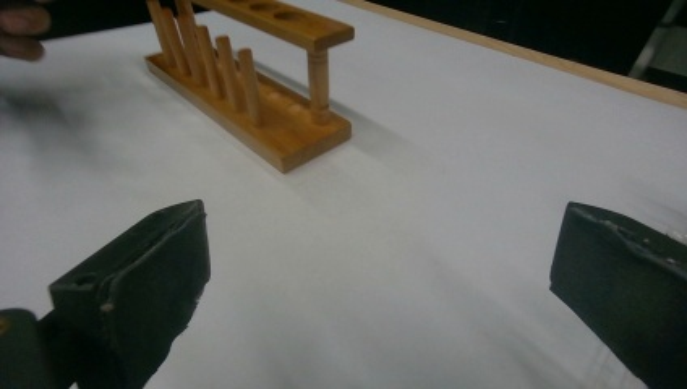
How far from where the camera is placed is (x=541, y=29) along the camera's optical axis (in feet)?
6.15

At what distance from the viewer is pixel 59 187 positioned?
0.771 ft

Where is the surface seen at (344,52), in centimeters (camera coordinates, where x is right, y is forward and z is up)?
(0.2, 41.7, 16.8)

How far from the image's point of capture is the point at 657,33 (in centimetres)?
126.6

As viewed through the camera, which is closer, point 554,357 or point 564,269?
point 564,269

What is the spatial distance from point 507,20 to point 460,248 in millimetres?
1697

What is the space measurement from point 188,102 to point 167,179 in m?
0.11

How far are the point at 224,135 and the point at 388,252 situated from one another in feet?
0.55

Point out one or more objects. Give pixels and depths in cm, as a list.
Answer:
- wooden rack (251, 89): 24.6 cm

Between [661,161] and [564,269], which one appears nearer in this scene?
[564,269]

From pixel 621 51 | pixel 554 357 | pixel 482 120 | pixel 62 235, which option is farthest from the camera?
pixel 621 51

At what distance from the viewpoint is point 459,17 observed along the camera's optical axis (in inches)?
57.62

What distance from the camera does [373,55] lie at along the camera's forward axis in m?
0.41

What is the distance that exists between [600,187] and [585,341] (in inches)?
5.02

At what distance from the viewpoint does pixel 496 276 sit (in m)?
0.19

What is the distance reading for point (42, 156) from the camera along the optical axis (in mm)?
260

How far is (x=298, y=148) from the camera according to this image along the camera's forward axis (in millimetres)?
246

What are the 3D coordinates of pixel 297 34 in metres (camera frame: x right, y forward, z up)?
(-0.028, 0.218, 0.099)
